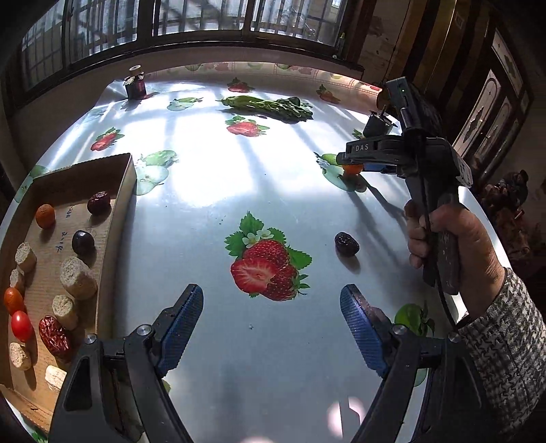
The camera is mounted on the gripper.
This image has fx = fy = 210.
Input: How far does the spot at pixel column 118, row 219 lie from the point of view of this shot, in inches? Reply in plain English.
Output: The distance from the camera to the spot at pixel column 118, row 219 comes out to 6.4 inches.
Input: Estimate the camera's range to the spot at pixel column 129, row 280. I need it in inches. Reply in plain English.
Output: From the lens, the spot at pixel column 129, row 280 is about 5.8 inches away.
Input: How far is the spot at pixel column 276, row 374 from the spot at pixel column 376, row 293, in inches? Reply in plain English.
Output: The vector from the spot at pixel column 276, row 374 to the spot at pixel column 376, row 293 has a length of 4.7 inches.
Input: Tell me how far into the scene the spot at pixel column 276, row 374 sits, measured from the camera. I need it in inches. Reply in plain English.
Output: The spot at pixel column 276, row 374 has a depth from the camera of 5.1 inches.
Input: Give me the depth of the spot at pixel column 143, row 283. I need it in inches. Reply in plain English.
Output: Relative to the camera, the spot at pixel column 143, row 283 sits at a depth of 5.9 inches.
Input: how far is the spot at pixel column 143, row 283 from the spot at pixel column 129, row 280 in real life
I need it in inches. Reply in plain English.
Output: The distance from the spot at pixel column 129, row 280 to the spot at pixel column 143, row 283 is 0.6 inches.
